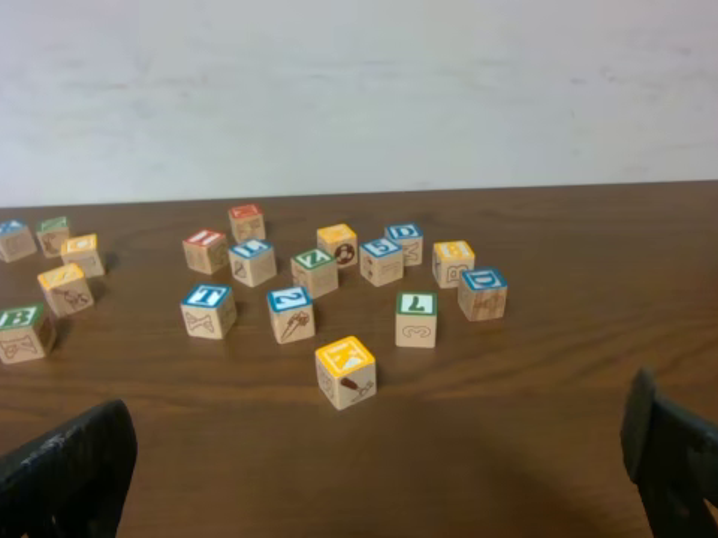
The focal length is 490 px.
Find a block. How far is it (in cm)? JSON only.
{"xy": [343, 357], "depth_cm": 31.0}
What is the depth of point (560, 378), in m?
0.334
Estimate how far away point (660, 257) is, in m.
0.473
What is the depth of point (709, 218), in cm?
54.2
